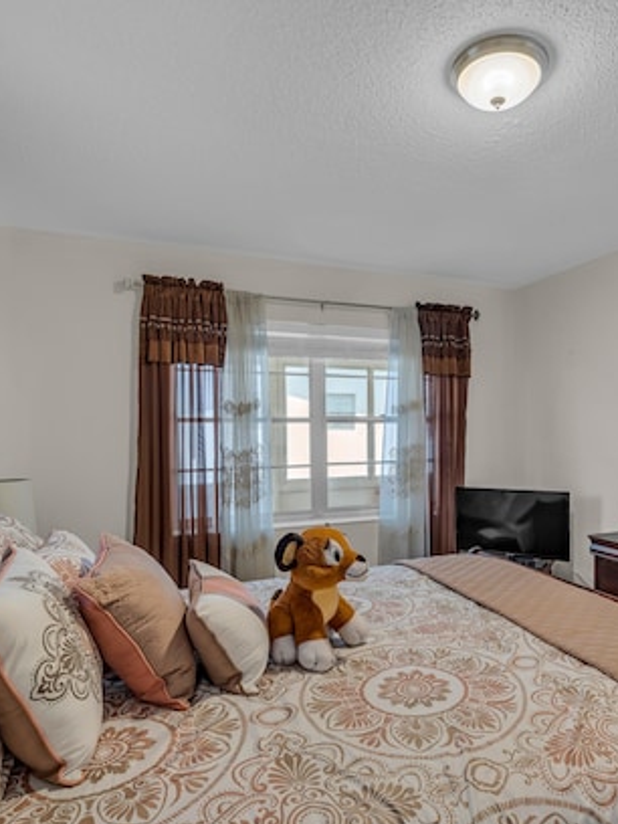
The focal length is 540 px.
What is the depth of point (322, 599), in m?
1.462
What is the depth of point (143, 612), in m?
1.203
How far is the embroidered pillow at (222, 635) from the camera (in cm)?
128.0
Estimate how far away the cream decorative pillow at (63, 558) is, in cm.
152.7
